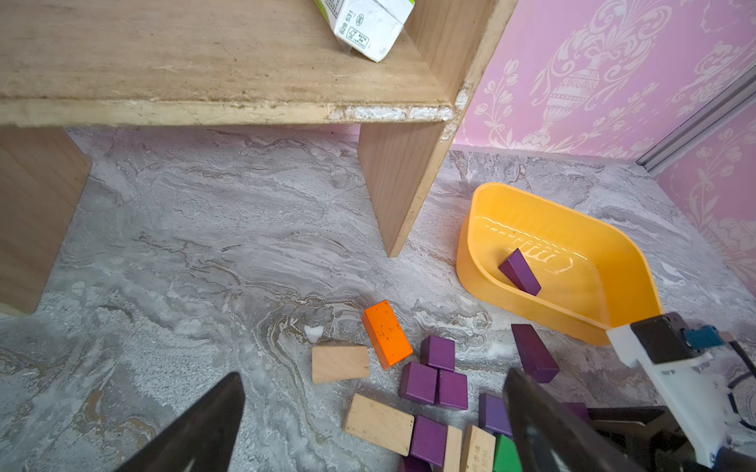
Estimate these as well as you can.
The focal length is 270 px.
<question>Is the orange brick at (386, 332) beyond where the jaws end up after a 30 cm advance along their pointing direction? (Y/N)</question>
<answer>N</answer>
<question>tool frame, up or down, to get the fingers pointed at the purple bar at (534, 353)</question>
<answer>down</answer>
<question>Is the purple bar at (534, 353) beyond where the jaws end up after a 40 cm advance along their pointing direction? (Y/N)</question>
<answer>N</answer>
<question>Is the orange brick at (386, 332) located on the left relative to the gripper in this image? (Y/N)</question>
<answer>N</answer>
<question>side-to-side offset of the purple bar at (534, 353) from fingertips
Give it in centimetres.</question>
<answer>right by 18.8 cm</answer>
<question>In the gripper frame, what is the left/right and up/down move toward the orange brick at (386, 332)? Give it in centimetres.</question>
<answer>right by 1.3 cm, down by 13.0 cm</answer>
